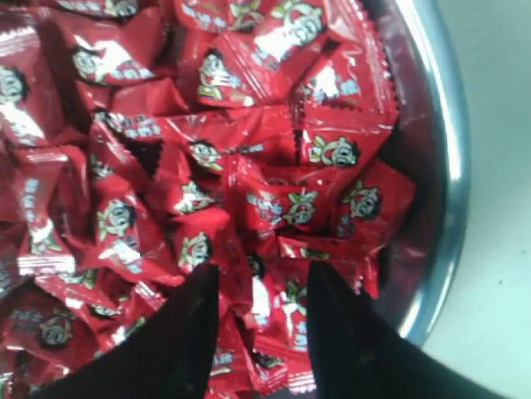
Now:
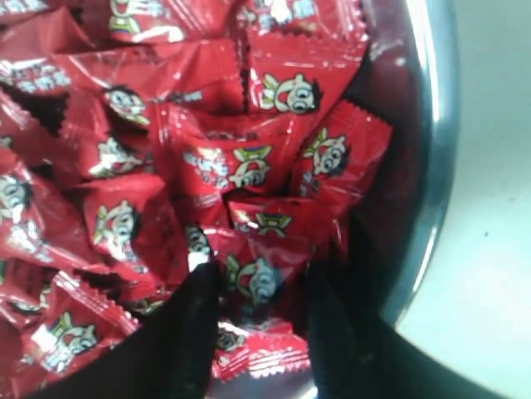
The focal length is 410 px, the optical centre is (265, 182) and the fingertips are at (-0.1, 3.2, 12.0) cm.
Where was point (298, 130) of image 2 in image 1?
[339, 181]
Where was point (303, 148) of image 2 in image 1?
[343, 195]
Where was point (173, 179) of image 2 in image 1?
[237, 215]
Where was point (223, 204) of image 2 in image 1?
[275, 238]
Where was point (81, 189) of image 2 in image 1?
[169, 223]
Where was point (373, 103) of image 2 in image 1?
[400, 161]
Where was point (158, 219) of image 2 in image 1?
[226, 247]
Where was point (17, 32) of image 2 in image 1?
[129, 93]
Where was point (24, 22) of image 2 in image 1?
[135, 86]
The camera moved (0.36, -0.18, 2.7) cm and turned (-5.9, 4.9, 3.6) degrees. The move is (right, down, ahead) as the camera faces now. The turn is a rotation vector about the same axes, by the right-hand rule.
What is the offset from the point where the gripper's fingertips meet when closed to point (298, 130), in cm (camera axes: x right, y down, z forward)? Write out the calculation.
In image 1: (339, 181)
Lens distortion: small
Without the rotation = (339, 181) rotated by (5.9, -4.9, -3.6) degrees = (302, 135)
Parallax in y = 135 - 130 = 5 px, too small to triangulate
Depth ≈ 11.4 cm
Right of the camera = (x - centre x) × depth / focal length = (298 - 265) × 11.4 / 410 = 0.9 cm
Down from the camera = (y - centre y) × depth / focal length = (130 - 182) × 11.4 / 410 = -1.4 cm
From the fingertips = (right, down, depth) - fingertips = (0.9, -1.4, 11.4) - (-0.1, 3.2, 12.0) = (1.0, -4.6, -0.6) cm
Is that point where the fingertips would close? no
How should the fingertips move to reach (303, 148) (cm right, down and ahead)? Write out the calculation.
In image 1: (343, 195)
Lens distortion: small
Without the rotation = (343, 195) rotated by (5.9, -4.9, -3.6) degrees = (307, 149)
Parallax in x = 307 - 303 = 4 px, too small to triangulate
Depth ≈ 12.3 cm
Right of the camera = (x - centre x) × depth / focal length = (303 - 265) × 12.3 / 410 = 1.1 cm
Down from the camera = (y - centre y) × depth / focal length = (148 - 182) × 12.3 / 410 = -1.0 cm
From the fingertips = (right, down, depth) - fingertips = (1.1, -1.0, 12.3) - (-0.1, 3.2, 12.0) = (1.2, -4.2, 0.3) cm
Is that point where the fingertips would close? no
